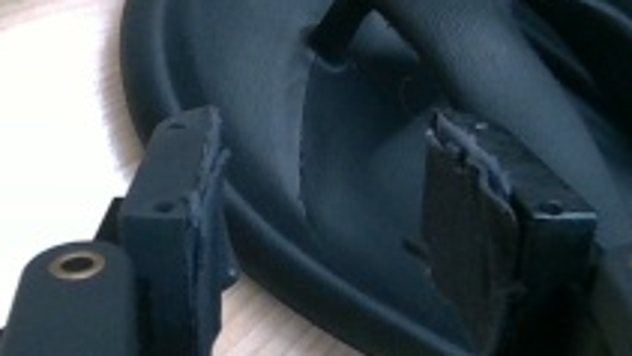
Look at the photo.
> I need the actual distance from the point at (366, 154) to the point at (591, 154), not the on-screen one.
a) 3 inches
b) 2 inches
b)
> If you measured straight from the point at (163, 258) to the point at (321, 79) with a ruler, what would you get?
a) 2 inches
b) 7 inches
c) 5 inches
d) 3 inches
c)
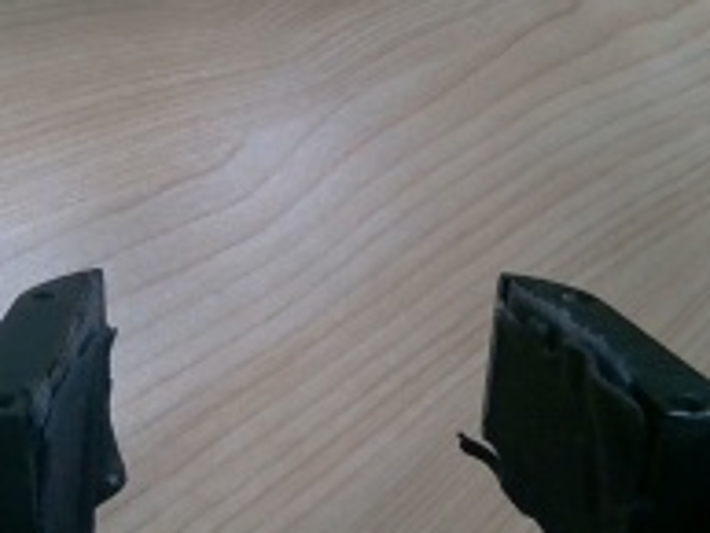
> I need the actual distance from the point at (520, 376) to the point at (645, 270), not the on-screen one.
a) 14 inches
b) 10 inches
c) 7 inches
c)
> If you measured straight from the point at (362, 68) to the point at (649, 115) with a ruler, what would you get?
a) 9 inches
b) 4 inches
b)
